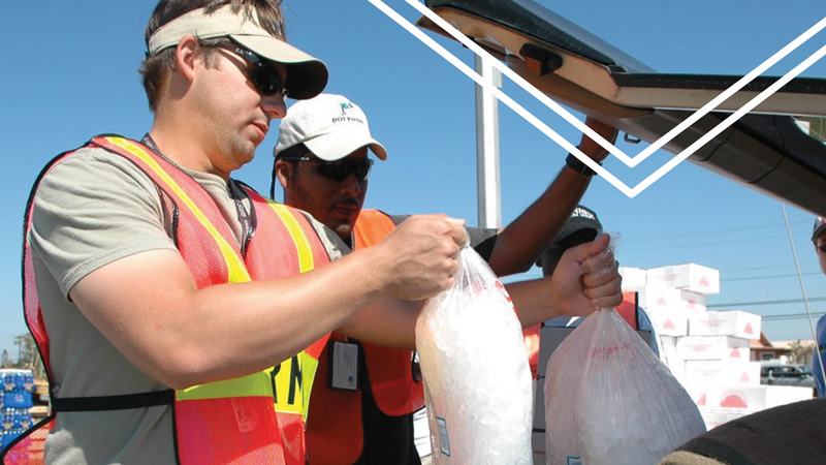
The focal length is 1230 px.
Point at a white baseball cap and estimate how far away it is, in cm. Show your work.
Position in the image: (327, 128)
Opposite edges: (281, 123), (383, 146)
Span in the image = sqrt((383 - 281)^2 + (146 - 123)^2) = 105 px
Actual span ≈ 23.8 cm
Distance = focal length * actual span / span in the image = 1230 * 23.8 / 105 = 278.8 cm
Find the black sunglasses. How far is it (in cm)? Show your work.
Position in the image: (339, 167)
Opposite edges: (281, 158), (370, 171)
Span in the image = sqrt((370 - 281)^2 + (171 - 158)^2) = 90 px
Actual span ≈ 20.2 cm
Distance = focal length * actual span / span in the image = 1230 * 20.2 / 90 = 276.1 cm
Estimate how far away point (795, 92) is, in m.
1.724
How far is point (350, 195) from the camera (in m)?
2.737
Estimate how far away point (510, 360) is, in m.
1.931
